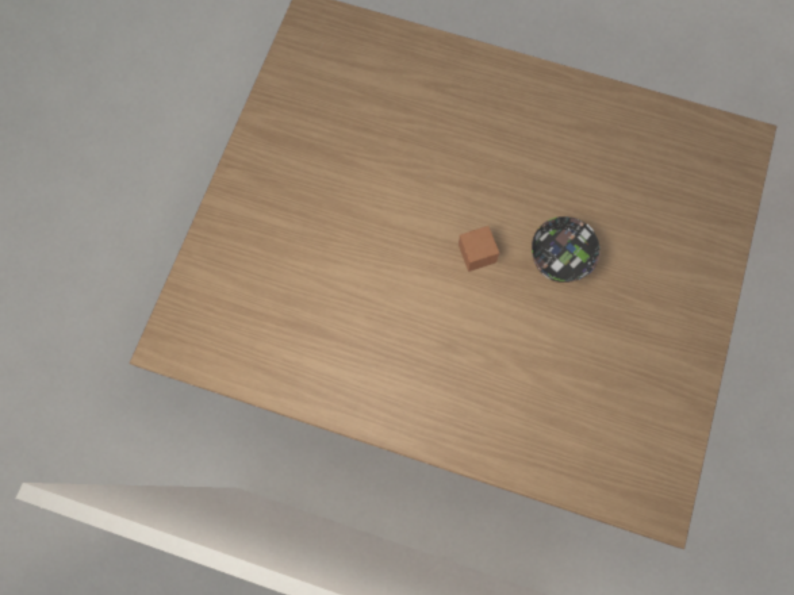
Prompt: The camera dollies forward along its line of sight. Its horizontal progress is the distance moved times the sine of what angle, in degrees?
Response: 16

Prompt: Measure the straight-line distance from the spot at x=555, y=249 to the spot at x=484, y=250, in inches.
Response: 4.8

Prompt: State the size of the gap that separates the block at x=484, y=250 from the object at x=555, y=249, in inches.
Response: 2.0

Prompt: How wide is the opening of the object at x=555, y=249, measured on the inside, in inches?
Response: 4.0

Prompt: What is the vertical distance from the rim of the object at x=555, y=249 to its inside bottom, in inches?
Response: 1.3

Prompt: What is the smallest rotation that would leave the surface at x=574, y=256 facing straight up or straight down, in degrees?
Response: 0

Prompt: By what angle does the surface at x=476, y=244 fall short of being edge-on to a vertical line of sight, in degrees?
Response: 90

